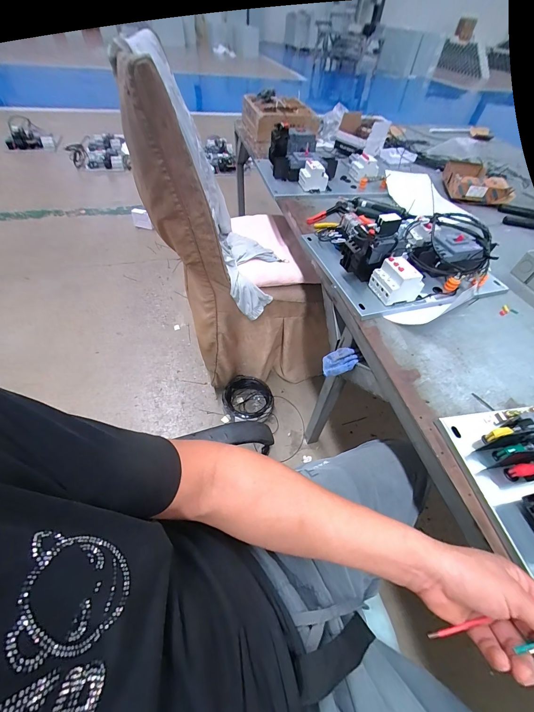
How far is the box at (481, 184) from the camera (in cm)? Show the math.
Edges: (442, 179), (512, 188)
True size ≈ 26.2 cm
Size in the image = √((512 − 442)² + (188 − 179)²) = 71 px
Focal length ≈ 290 px
Distance = focal length × true size / size in the image = 290 × 26.2 / 71 = 107.0 cm
